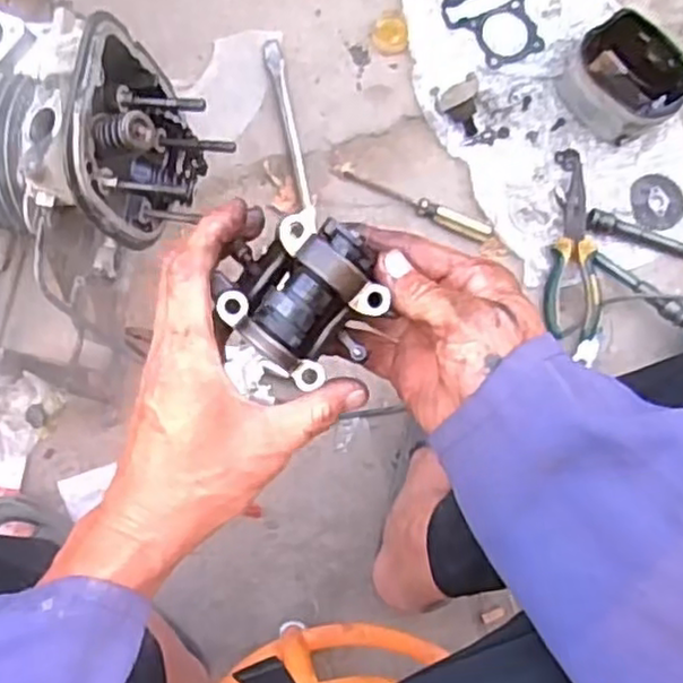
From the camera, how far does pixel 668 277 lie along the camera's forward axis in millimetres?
854

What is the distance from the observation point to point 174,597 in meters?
0.73

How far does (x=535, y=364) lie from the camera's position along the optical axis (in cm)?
35.8

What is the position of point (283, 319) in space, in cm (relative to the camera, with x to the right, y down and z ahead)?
(-2.9, -1.0, 37.9)

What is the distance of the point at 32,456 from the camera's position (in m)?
0.73

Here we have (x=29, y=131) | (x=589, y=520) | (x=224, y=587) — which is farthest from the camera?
(x=224, y=587)

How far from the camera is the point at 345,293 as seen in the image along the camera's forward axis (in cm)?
37.6

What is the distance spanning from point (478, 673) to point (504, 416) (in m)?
0.16

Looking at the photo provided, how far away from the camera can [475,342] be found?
0.36 m

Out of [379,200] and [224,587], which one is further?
[379,200]

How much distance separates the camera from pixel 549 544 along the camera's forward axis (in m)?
0.36

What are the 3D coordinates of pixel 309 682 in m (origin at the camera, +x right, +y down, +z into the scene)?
(-0.025, 0.267, 0.582)

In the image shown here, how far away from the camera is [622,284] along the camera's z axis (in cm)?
84.5

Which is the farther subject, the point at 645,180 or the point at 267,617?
the point at 645,180

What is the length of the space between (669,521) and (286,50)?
2.095ft

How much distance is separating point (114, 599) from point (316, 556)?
1.485 ft

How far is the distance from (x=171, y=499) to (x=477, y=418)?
5.83 inches

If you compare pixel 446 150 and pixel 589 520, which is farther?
pixel 446 150

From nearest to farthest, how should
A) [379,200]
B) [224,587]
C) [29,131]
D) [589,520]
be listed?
[589,520]
[29,131]
[224,587]
[379,200]

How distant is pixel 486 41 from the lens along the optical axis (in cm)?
84.5

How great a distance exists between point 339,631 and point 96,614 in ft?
1.25

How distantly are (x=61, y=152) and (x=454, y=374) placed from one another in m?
0.23

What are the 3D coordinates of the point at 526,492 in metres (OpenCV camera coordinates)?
(0.085, 0.071, 0.360)
